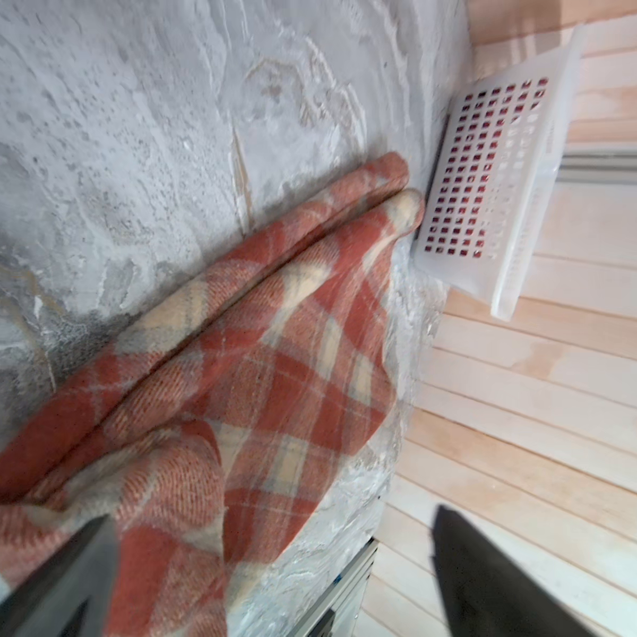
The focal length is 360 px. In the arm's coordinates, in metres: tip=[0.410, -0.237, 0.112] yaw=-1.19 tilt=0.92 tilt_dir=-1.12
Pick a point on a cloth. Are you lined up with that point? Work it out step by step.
Cloth: at (234, 410)
Going straight down, the gripper lands at: (121, 419)
Error right in the picture ≈ 0.072 m
Error up in the picture ≈ -0.043 m (measured in the arm's xy plane; from this camera angle, the point appears above the landing spot)
Picture right, in the arm's axes = (cos(yaw), sin(yaw)) = (cos(-1.19), sin(-1.19)) = (0.372, -0.928)
Picture up, in the arm's axes = (-sin(yaw), cos(yaw)) = (0.928, 0.372)
Move = error right × picture right + error up × picture up = 0.072 × (0.372, -0.928) + (-0.043) × (0.928, 0.372) = (-0.013, -0.083) m
New position = tip + move = (0.410, -0.237) + (-0.013, -0.083) = (0.397, -0.320) m
Distance to move = √((-0.013)² + (-0.083)²) = 0.084 m
Lined up (within 0.02 m)? 0.084 ≥ 0.02, so no
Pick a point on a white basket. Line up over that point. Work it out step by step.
White basket: at (503, 144)
Going straight down, the gripper lands at: (121, 419)
Error right in the picture ≈ 0.393 m
Error up in the picture ≈ 0.097 m
Picture right, in the arm's axes = (cos(yaw), sin(yaw)) = (cos(-1.19), sin(-1.19)) = (0.372, -0.928)
Picture up, in the arm's axes = (-sin(yaw), cos(yaw)) = (0.928, 0.372)
Move = error right × picture right + error up × picture up = 0.393 × (0.372, -0.928) + 0.097 × (0.928, 0.372) = (0.236, -0.329) m
New position = tip + move = (0.410, -0.237) + (0.236, -0.329) = (0.646, -0.566) m
Distance to move = √(0.236² + (-0.329)²) = 0.405 m
Already lined up (within 0.02 m)? 0.405 ≥ 0.02, so no
